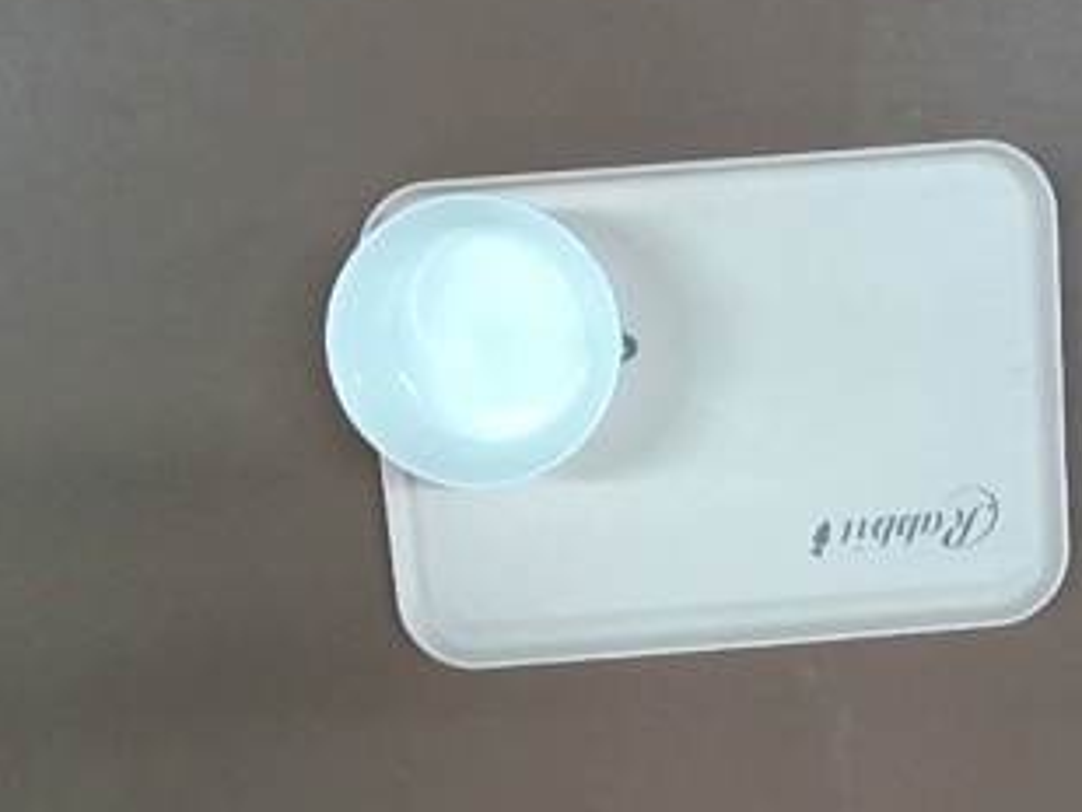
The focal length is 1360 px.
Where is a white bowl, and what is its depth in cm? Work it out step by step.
Location: (474, 316)
Edge pixels: (327, 341), (621, 341)
Size in the image = 621 − 327 = 294 px
Actual size ≈ 11.9 cm
Distance = focal length × actual size ÷ size in the image = 1360 × 11.9 ÷ 294 = 55.0 cm
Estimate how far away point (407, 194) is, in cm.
59.1
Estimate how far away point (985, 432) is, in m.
0.61
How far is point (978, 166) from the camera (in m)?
0.60
